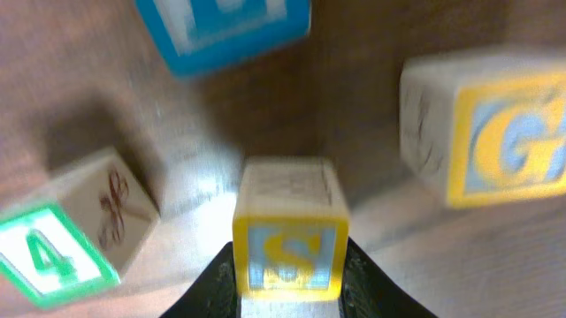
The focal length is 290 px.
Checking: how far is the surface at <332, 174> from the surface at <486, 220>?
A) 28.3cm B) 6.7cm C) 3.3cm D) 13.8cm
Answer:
B
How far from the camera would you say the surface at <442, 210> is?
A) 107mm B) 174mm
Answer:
A
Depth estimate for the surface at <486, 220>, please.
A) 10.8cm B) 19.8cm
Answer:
A
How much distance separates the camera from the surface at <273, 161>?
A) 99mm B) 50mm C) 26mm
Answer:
A
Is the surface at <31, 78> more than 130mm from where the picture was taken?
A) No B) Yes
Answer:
A
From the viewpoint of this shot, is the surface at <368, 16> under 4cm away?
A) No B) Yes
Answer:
A
